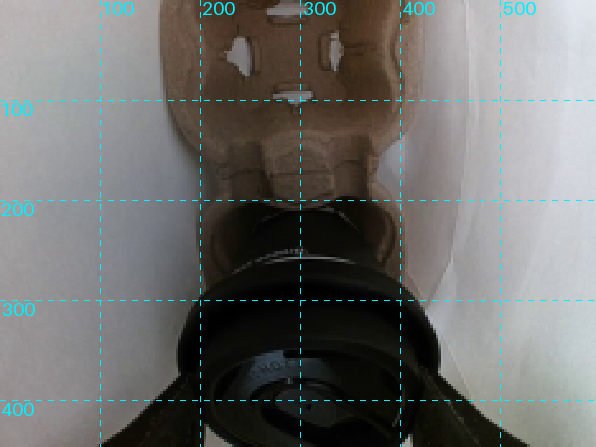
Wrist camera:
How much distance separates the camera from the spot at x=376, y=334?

7.3 centimeters

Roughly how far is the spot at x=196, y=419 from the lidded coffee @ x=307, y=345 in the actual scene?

5.0 centimeters

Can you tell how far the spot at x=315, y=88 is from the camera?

15.4 centimeters

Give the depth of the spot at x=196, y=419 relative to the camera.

8.1 centimeters

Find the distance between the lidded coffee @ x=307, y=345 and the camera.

6.9 centimeters

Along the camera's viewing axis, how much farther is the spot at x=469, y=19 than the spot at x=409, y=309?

6.1 centimeters

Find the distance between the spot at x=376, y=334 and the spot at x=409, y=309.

1.4 centimeters

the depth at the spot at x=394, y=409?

8.0 centimeters

